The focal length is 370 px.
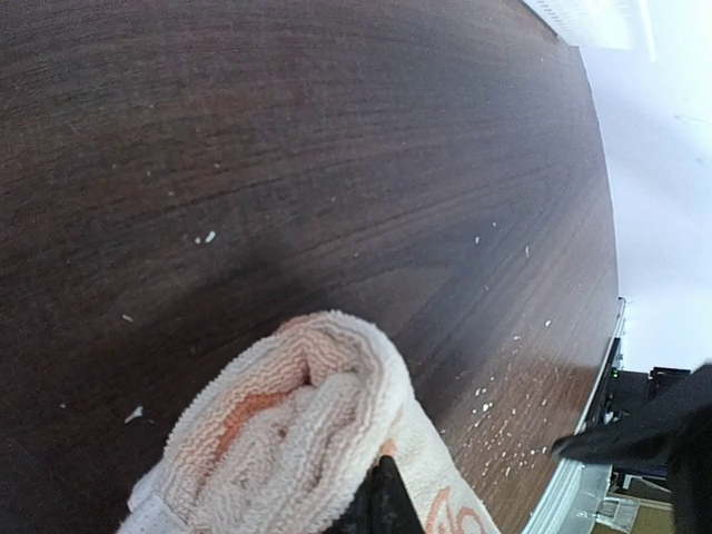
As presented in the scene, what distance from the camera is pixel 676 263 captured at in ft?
1.572

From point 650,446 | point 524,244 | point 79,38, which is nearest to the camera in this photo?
point 79,38

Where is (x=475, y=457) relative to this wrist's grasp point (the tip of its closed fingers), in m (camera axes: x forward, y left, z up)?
(0.093, -0.060, -0.047)

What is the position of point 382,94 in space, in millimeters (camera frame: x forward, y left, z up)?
(131, -6, 70)

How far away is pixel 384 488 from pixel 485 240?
14.1 centimetres

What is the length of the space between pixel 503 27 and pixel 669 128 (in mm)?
412

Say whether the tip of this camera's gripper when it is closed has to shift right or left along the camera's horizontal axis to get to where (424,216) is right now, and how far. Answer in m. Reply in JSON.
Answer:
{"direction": "right", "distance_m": 0.023}

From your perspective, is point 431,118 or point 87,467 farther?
point 431,118

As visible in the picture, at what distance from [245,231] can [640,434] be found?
0.159 m

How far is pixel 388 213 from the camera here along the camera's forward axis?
13.4 cm

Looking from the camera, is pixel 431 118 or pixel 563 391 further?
pixel 563 391

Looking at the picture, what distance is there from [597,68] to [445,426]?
1.857 ft

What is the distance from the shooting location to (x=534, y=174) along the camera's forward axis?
0.781 ft

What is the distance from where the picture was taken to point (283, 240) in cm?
10.4

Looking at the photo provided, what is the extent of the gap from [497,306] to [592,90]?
48.0cm

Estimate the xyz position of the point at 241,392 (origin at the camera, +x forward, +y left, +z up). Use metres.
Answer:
(0.081, 0.028, -0.026)

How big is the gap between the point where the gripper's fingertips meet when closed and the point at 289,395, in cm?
3.3

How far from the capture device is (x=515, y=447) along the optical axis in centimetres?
22.7

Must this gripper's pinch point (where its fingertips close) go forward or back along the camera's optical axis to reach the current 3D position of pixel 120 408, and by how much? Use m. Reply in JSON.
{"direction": "back", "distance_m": 0.021}

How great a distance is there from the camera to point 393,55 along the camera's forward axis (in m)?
0.135

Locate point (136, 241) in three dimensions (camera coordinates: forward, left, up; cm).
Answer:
(7.5, 5.3, 0.8)

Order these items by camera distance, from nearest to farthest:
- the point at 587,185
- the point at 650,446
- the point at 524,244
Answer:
the point at 650,446 < the point at 524,244 < the point at 587,185

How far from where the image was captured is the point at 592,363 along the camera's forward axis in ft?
1.289

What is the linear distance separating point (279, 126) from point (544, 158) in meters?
0.228

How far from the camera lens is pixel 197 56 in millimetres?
82

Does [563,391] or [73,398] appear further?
[563,391]

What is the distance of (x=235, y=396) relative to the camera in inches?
3.13
